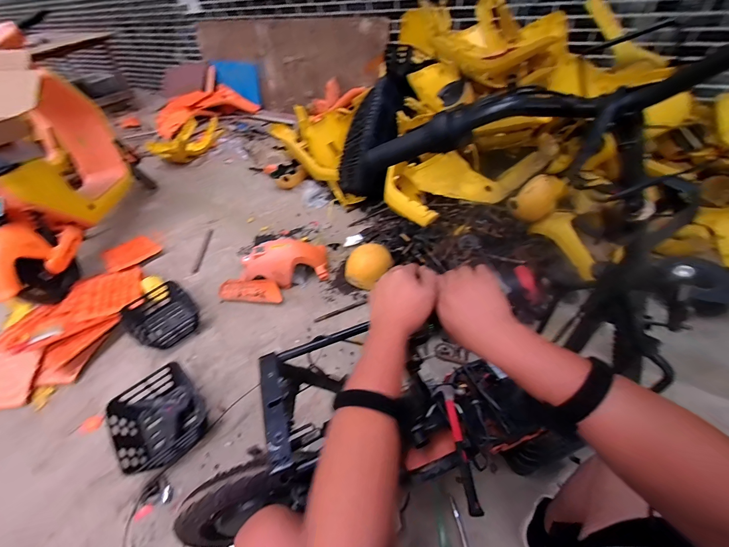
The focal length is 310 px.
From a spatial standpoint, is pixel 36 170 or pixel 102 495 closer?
pixel 102 495

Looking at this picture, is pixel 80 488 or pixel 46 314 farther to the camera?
pixel 46 314

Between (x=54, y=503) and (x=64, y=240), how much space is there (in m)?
1.438

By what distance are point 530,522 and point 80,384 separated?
183.5 centimetres

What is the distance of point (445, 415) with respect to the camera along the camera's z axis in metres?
0.832

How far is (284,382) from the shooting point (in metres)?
0.682

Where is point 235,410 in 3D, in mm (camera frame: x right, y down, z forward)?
(-502, 535, 1220)

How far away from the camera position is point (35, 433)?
1.270 metres

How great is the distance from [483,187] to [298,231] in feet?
4.158

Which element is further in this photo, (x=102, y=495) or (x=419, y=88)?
(x=419, y=88)

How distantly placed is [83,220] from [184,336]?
1.175 meters

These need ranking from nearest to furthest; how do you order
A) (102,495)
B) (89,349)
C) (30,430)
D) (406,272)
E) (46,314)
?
(406,272), (102,495), (30,430), (89,349), (46,314)

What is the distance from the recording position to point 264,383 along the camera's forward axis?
1.848 ft

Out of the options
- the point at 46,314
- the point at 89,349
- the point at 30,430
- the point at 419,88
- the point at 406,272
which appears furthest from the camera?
the point at 419,88

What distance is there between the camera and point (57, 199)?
1.814m

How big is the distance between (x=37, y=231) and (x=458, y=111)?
7.357 ft

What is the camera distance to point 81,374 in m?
1.436

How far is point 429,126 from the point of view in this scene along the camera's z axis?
43.4 centimetres

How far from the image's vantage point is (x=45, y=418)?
1315 mm

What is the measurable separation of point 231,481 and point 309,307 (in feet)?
3.266

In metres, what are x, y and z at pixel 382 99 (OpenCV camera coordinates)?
(0.117, -1.145, 2.064)

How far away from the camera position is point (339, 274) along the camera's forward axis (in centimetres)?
179.2

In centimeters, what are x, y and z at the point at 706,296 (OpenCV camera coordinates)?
(172.9, 11.8, 158.2)
